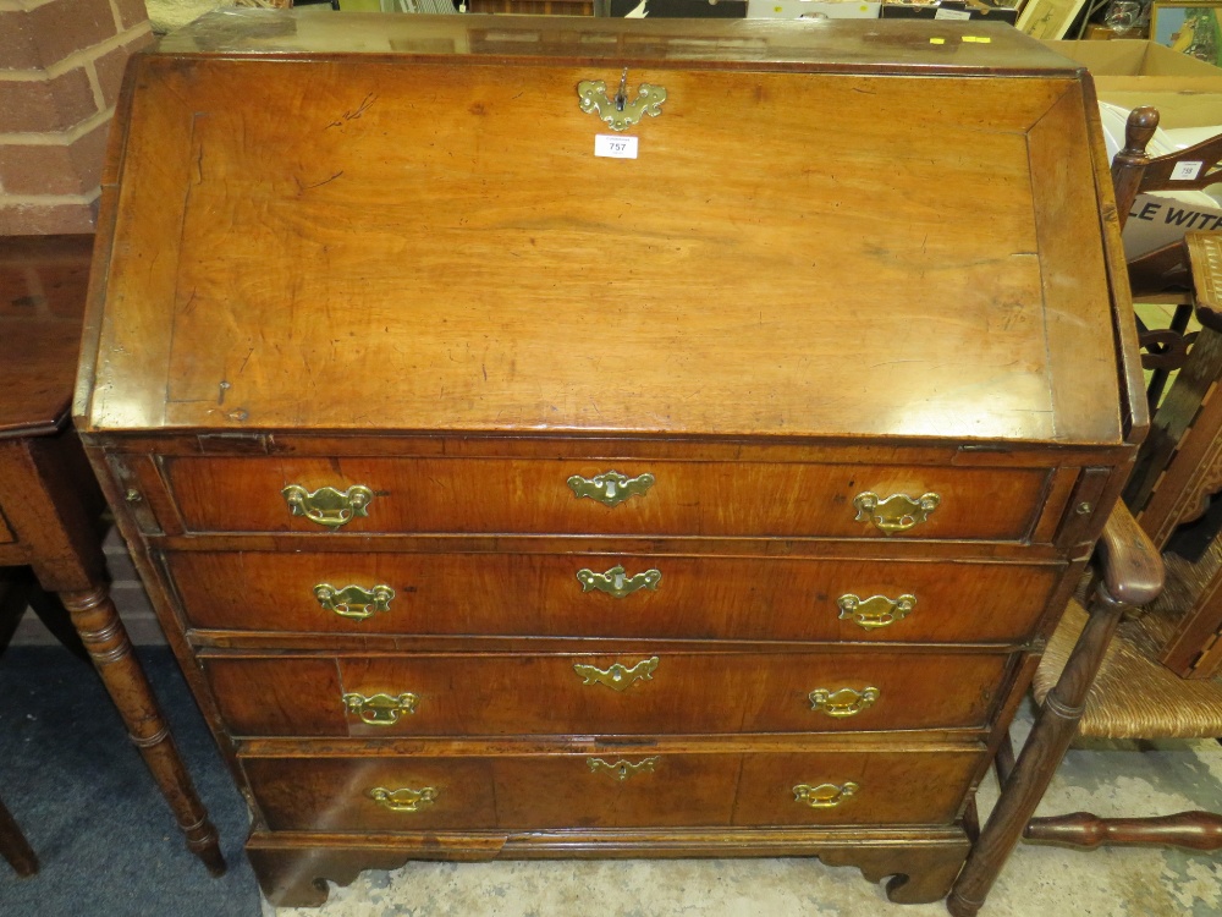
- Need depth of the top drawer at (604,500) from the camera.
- 38.8 inches
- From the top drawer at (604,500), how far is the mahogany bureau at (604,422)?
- 3.2 inches
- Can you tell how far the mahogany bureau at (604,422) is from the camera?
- 37.0 inches
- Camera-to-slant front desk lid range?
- 39.2 inches
